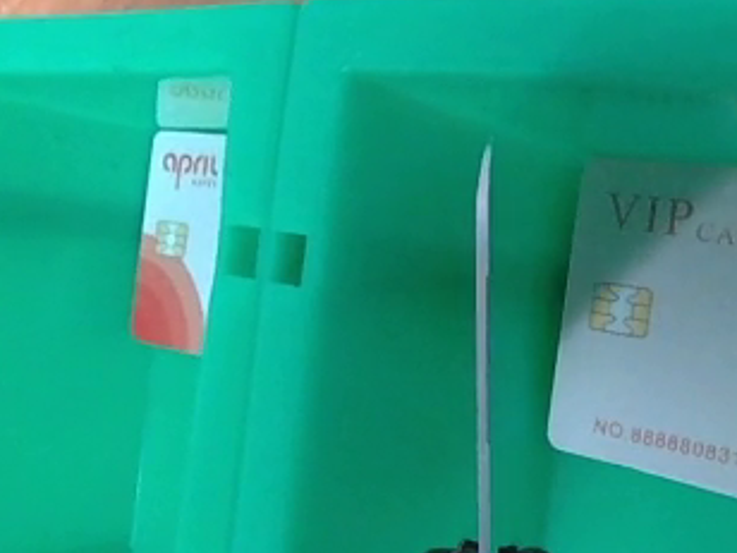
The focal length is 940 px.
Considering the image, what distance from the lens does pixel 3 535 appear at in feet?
0.757

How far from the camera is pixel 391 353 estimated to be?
0.135 metres

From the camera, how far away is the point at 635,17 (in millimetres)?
99

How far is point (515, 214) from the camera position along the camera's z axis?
0.158m

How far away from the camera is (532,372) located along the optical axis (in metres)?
0.170

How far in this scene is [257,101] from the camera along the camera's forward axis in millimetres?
131

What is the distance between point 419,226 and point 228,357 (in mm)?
33

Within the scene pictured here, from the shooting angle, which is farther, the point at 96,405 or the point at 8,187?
the point at 96,405

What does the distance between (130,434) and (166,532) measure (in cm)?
2.7

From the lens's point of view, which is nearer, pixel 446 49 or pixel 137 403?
pixel 446 49

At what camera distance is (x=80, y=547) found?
0.811 feet

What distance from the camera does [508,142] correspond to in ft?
0.496

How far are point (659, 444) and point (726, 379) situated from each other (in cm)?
1.6

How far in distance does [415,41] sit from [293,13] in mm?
21

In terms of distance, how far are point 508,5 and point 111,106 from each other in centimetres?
14.0

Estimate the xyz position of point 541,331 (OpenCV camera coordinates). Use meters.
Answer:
(0.032, 0.010, 0.170)

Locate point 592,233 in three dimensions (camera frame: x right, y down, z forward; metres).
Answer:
(0.040, -0.008, 0.166)

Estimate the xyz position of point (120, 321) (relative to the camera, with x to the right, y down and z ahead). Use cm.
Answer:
(-6.3, 1.2, 25.0)

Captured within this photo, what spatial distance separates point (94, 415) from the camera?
0.246m

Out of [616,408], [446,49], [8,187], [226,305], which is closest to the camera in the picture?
[446,49]

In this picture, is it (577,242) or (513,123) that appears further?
(577,242)

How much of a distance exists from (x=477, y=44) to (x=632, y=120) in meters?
0.031

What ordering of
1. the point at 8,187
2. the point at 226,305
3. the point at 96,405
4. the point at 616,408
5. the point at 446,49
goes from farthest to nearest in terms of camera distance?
the point at 96,405
the point at 8,187
the point at 616,408
the point at 226,305
the point at 446,49
